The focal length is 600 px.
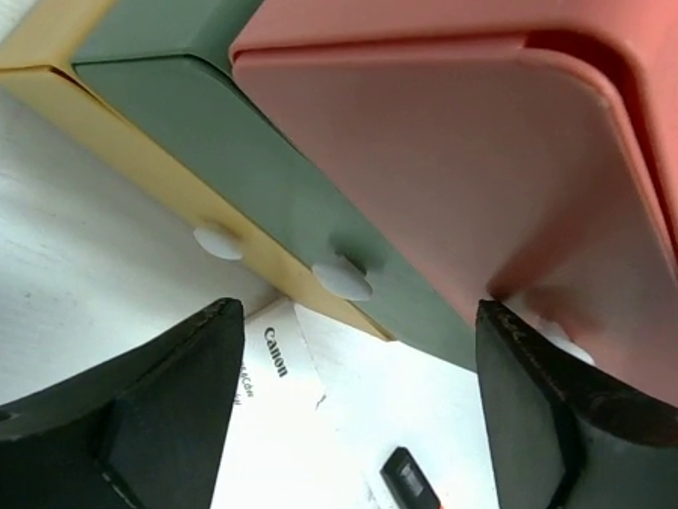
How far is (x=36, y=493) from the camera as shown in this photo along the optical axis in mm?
65

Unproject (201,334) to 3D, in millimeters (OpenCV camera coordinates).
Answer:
(-27, 16, 118)

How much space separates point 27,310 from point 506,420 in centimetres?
19.8

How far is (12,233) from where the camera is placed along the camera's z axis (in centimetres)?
22.8

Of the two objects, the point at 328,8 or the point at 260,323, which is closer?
the point at 328,8

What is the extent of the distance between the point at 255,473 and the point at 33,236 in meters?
0.169

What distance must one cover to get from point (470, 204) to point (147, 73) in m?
0.076

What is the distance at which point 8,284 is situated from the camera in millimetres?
231

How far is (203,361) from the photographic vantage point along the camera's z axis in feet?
0.394

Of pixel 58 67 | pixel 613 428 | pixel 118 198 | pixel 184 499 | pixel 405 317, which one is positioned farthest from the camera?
pixel 118 198

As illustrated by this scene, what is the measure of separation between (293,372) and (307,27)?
26.0 centimetres

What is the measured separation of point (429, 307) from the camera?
19.3cm

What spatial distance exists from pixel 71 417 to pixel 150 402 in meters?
0.019

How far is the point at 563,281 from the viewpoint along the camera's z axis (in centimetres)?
11.5

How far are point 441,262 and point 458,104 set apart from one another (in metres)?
0.067

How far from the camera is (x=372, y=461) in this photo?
0.411 meters

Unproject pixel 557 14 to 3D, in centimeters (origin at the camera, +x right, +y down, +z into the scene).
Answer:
(2.3, -2.5, 6.0)

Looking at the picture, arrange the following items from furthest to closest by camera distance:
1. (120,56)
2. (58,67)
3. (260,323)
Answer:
(260,323), (58,67), (120,56)

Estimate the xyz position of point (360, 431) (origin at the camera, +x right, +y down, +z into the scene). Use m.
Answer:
(0.015, 0.117, 0.395)

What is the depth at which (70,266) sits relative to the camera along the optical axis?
24.5cm

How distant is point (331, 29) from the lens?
8.5 cm

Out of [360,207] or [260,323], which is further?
[260,323]

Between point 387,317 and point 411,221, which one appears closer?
point 411,221
